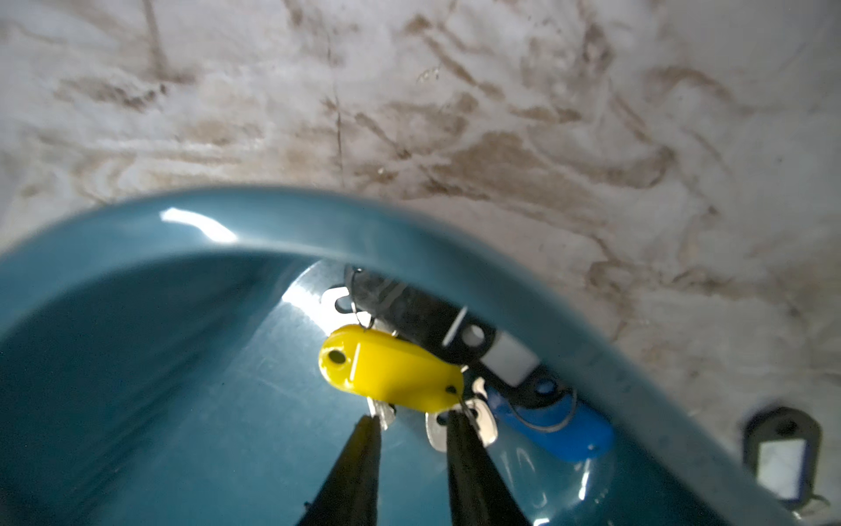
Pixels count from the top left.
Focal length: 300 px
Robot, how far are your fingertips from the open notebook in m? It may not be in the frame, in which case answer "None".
None
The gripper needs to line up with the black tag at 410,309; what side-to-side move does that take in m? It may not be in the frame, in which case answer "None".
left 0.002 metres
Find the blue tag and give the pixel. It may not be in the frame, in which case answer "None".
580,437
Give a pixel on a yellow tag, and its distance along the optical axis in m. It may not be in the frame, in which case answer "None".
391,368, 0.096 metres
